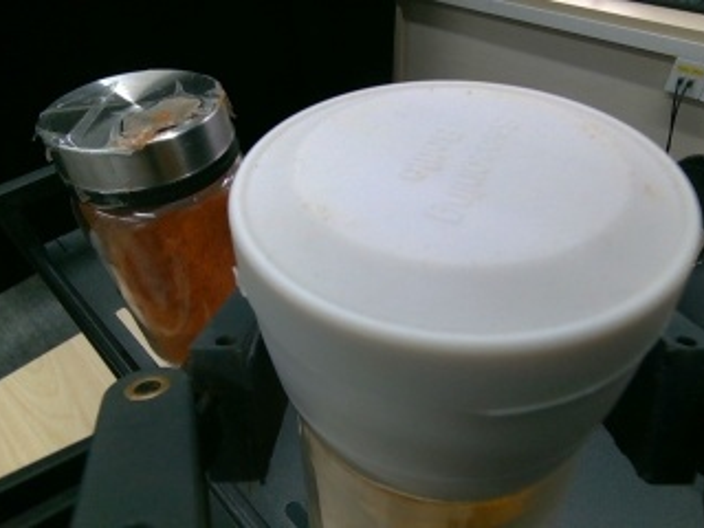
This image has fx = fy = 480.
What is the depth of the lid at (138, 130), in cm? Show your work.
Physical size ≈ 5.3 cm
Edge pixels: (48, 153), (227, 108)
Size in the image = √((227 - 48)² + (153 - 108)²) = 185 px
Depth = focal length × physical size / size in the image = 480 × 5.3 / 185 = 13.8 cm
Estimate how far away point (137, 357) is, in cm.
21.0
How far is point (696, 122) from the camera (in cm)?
124.0
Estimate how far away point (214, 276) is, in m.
0.171
